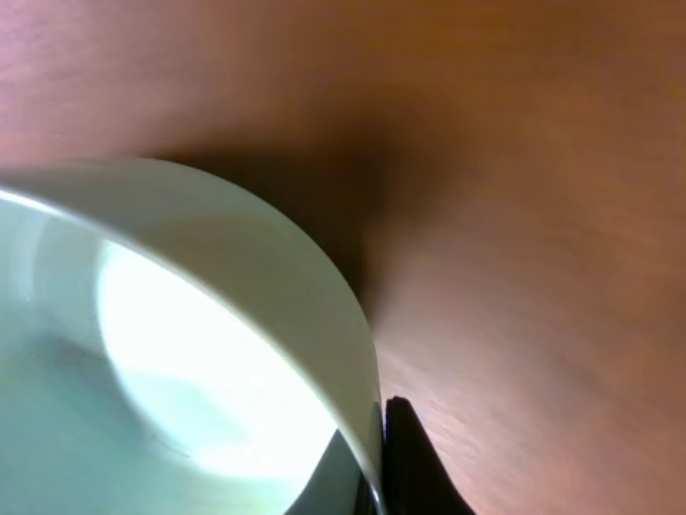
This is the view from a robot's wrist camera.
distance to the surface at [532, 408] minus distance to the surface at [536, 110]: 35 millimeters
distance to the surface at [369, 292] minus distance to the surface at [516, 139]: 22 millimeters
distance to the surface at [192, 431] minus distance to the surface at [270, 168]: 26 millimeters
camera depth of the surface at [422, 118]: 101 millimeters
estimated 3D distance, the surface at [369, 292] to the surface at [532, 408]: 61 millimeters
